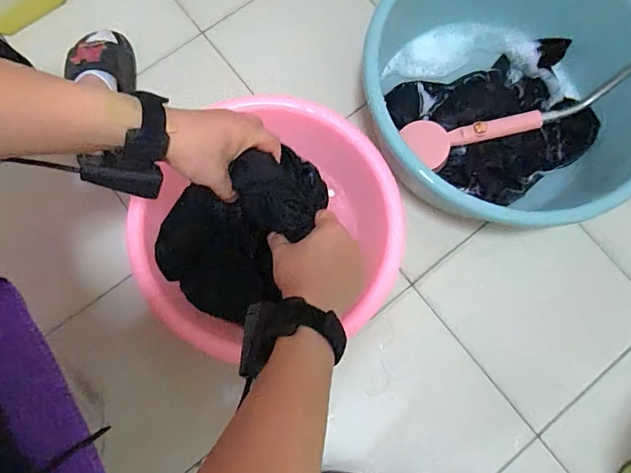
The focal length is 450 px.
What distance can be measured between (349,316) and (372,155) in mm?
229

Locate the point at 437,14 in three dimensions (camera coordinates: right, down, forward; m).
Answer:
(0.213, -0.392, 0.802)

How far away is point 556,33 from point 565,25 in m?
0.017

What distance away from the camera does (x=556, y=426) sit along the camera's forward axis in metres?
0.754

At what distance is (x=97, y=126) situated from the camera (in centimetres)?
33.7

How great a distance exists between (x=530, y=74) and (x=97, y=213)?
0.801 meters

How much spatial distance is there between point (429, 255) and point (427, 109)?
25.8 cm

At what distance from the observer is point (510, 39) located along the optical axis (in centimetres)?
83.4

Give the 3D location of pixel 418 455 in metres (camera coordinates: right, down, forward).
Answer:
(0.154, 0.333, 0.710)

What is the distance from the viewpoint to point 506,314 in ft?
2.488

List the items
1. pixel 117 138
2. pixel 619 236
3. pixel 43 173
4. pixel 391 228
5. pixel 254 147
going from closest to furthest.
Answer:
1. pixel 117 138
2. pixel 254 147
3. pixel 391 228
4. pixel 43 173
5. pixel 619 236

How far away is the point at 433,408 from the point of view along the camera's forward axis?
0.716 meters

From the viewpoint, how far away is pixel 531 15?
794mm

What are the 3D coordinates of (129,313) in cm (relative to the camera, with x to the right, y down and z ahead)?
(-30.7, 12.6, 73.5)

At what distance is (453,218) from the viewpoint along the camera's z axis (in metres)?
0.791

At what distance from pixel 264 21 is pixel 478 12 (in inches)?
15.58

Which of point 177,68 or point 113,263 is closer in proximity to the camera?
point 113,263

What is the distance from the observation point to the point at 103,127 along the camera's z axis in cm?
34.0

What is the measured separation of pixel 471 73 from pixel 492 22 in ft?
0.316

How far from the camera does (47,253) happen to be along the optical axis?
0.721 m

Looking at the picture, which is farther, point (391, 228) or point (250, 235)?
point (391, 228)

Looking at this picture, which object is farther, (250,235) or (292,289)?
(250,235)

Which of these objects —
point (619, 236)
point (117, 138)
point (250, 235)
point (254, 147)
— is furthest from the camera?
point (619, 236)
